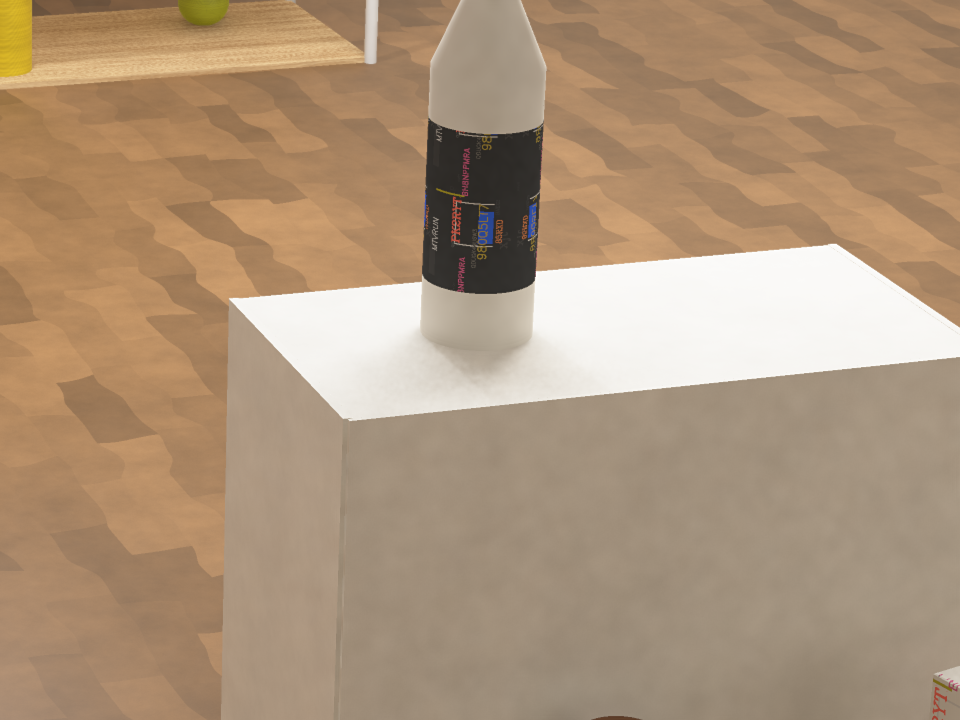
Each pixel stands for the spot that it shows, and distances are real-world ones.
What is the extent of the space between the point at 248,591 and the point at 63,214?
1.283 meters

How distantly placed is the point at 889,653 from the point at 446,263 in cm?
41.8

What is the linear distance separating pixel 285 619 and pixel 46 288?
1137 millimetres

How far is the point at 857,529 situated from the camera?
2353 mm

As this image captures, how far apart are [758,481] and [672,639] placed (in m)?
0.122

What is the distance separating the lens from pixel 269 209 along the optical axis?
3.661 meters

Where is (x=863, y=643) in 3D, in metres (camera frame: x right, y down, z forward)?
(0.263, 0.195, 2.388)

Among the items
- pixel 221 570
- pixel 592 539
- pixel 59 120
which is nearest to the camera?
pixel 592 539

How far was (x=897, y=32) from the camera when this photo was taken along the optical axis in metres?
4.451

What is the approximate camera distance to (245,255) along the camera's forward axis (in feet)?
11.543

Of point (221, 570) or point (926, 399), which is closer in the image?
point (926, 399)

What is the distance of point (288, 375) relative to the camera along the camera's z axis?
227.4cm

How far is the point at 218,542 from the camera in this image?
9.320 feet

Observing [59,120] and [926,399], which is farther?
[59,120]

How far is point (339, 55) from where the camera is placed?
13.813ft

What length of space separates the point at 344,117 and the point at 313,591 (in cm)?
177.5

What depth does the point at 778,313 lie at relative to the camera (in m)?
2.402

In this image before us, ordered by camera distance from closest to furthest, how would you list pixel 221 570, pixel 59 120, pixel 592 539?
pixel 592 539 → pixel 221 570 → pixel 59 120

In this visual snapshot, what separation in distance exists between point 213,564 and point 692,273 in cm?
53.9

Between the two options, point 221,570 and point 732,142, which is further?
point 732,142

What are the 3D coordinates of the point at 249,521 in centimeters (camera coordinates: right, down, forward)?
(-15.8, 11.1, 238.4)

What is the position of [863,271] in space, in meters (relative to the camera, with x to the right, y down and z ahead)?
(0.275, -0.063, 2.494)

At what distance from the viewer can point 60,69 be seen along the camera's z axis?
4.100m
